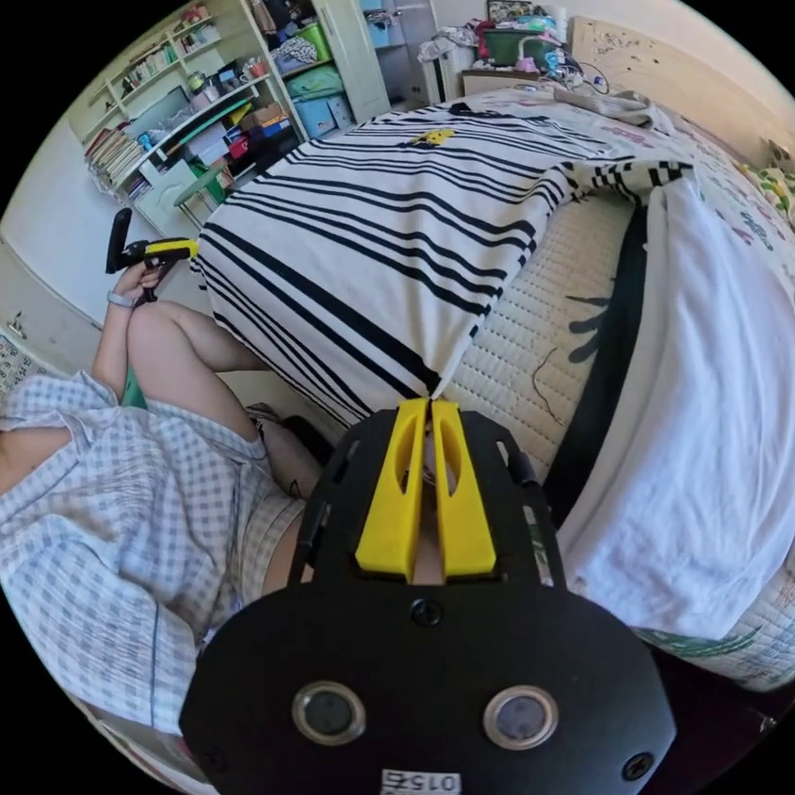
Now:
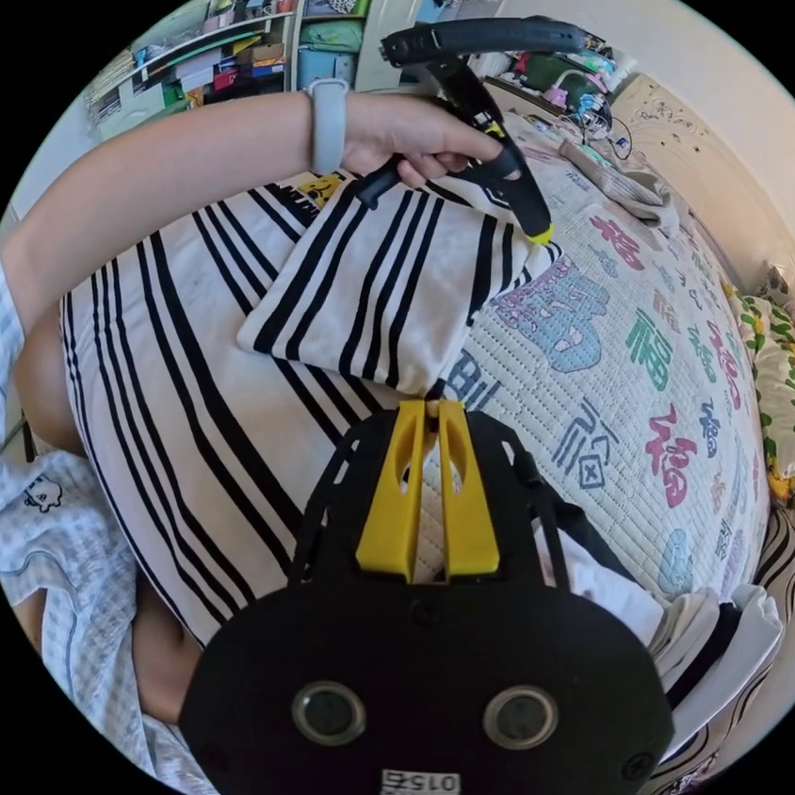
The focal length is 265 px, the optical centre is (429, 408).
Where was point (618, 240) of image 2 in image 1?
[627, 136]
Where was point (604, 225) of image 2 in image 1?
[612, 129]
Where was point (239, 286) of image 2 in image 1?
[405, 169]
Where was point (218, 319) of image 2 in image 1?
[399, 180]
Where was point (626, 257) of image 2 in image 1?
[639, 142]
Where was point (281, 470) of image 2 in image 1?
[484, 213]
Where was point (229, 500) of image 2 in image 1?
[451, 228]
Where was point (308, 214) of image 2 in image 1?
[425, 145]
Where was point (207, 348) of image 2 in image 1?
[400, 188]
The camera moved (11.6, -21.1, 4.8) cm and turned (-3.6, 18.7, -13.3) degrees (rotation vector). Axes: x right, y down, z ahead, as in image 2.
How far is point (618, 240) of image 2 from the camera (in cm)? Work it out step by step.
Same point in image 1: (627, 136)
Lens distortion: too large to triangulate
Depth: about 31.9 cm
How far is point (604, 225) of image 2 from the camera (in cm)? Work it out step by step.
Same point in image 1: (612, 129)
Lens distortion: too large to triangulate
Depth: about 32.2 cm
